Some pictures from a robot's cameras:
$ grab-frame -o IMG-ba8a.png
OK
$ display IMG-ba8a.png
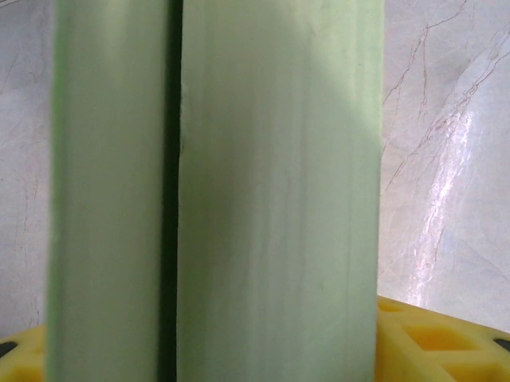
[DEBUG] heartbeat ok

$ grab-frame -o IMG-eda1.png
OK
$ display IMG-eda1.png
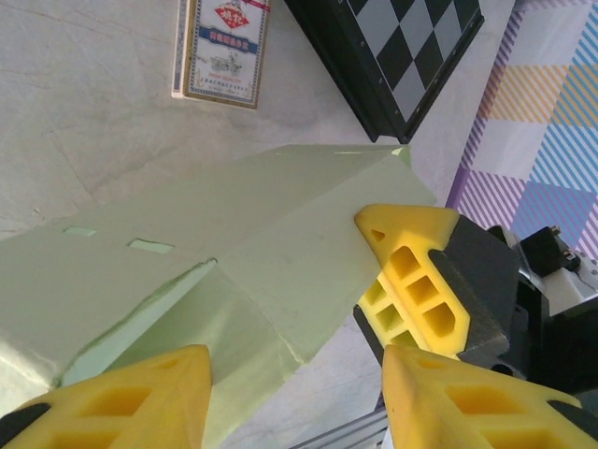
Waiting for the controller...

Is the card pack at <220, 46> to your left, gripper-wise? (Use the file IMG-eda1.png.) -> yep
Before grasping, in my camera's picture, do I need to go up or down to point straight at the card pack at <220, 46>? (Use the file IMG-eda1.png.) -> Seen from the hand camera, aiming at the card pack at <220, 46> calls for a shift up.
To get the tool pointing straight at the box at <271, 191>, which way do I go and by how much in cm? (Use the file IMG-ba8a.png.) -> The in-plane displacement between the gripper axis and the box at <271, 191> amounts to 0.3 centimetres to the right and 4.6 centimetres up.
